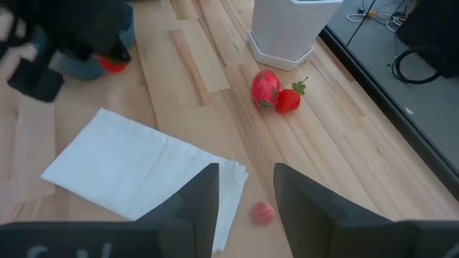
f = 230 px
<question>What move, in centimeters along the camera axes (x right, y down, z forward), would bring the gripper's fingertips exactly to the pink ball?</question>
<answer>(3.2, 8.2, 17.1)</answer>
